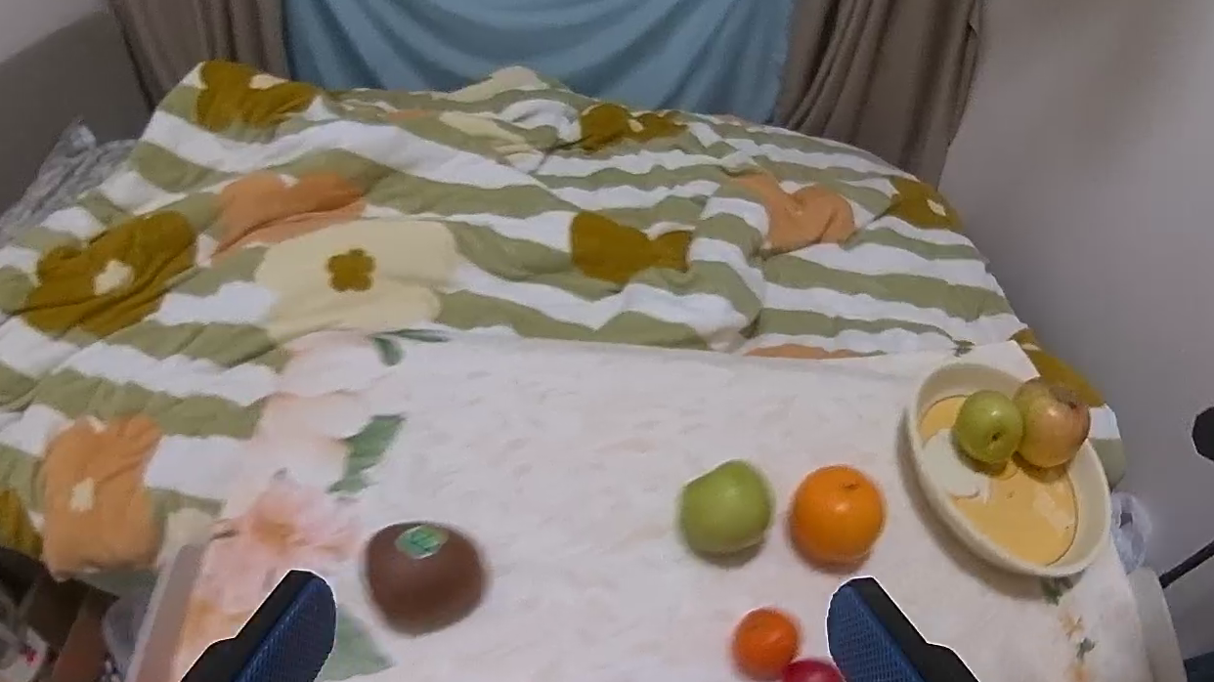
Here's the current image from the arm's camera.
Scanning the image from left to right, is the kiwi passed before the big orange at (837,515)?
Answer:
yes
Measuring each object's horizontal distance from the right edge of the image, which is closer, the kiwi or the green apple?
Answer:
the green apple
